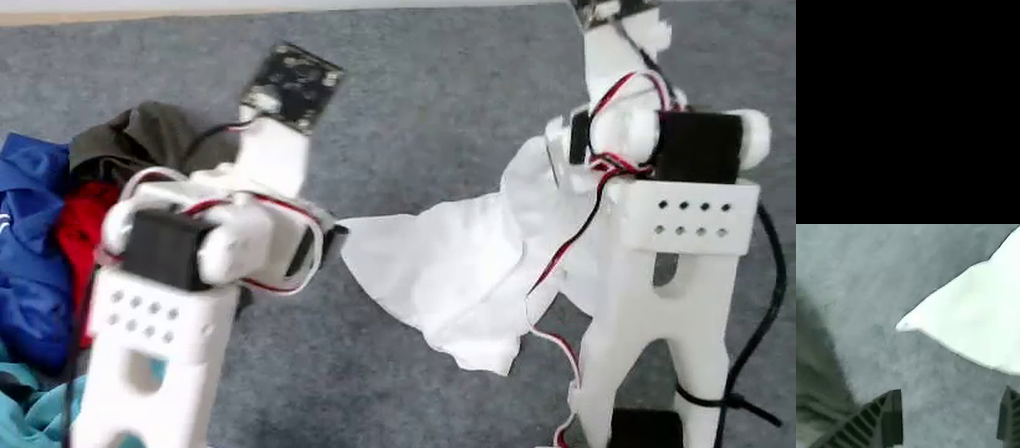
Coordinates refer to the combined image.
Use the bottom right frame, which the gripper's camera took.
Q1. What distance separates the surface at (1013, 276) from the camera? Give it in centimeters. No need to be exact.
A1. about 29cm

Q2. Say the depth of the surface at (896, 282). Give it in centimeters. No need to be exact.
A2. about 32cm

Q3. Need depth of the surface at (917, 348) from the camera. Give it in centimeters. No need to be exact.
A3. about 31cm

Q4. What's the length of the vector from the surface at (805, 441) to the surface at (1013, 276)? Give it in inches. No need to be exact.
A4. about 8in

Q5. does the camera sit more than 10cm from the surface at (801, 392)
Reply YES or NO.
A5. YES

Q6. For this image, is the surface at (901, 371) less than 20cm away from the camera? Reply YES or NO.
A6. NO

